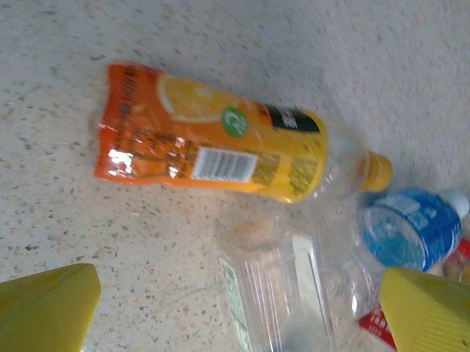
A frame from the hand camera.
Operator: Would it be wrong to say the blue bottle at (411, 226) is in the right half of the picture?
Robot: no
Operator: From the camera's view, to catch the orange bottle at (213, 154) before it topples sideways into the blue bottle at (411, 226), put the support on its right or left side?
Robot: right
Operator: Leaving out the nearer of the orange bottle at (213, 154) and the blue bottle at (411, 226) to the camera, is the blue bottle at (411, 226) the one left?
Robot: yes
